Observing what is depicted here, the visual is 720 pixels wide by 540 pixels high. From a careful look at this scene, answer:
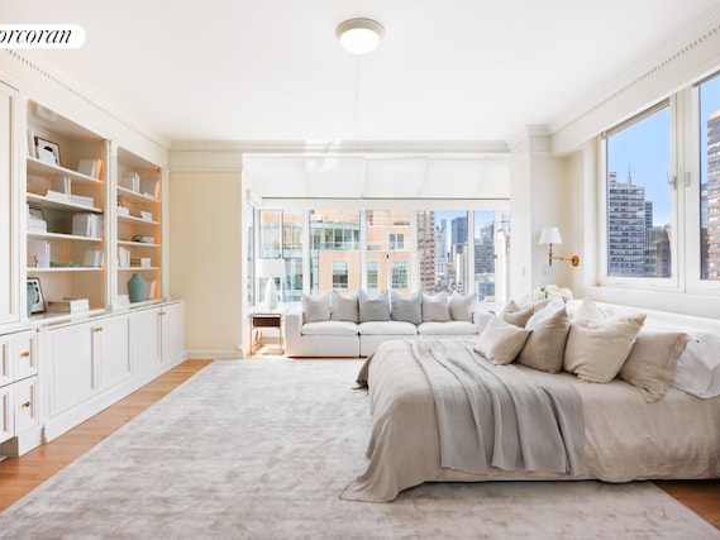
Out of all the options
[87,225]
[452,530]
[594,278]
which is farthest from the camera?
[594,278]

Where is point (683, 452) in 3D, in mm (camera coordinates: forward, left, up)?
(2154, -1732, -975)

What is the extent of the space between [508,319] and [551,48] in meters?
2.05

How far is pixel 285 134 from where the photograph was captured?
4730 millimetres

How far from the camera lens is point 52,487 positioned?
213cm

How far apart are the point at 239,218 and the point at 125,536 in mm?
3857

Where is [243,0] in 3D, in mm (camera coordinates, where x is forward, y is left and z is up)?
(2349, 696, 1607)

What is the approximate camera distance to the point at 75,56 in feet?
9.57

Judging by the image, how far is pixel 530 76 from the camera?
3.36m

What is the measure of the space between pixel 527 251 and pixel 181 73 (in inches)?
155

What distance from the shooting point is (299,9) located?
96.2 inches

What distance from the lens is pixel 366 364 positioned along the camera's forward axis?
3783mm

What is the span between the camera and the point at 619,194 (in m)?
3.88

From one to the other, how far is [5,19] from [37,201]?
51.3 inches

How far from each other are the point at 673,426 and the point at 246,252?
15.1 feet

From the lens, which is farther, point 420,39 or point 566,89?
point 566,89

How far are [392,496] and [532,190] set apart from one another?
3.73 metres

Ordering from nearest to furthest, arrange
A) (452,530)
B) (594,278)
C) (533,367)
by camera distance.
(452,530)
(533,367)
(594,278)

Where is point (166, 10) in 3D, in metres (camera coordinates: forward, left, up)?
(2.43, 1.20, 1.60)

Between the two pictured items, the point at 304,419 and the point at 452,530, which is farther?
the point at 304,419

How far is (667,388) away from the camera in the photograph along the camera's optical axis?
226 centimetres

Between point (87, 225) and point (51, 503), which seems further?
point (87, 225)

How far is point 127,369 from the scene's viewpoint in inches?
147
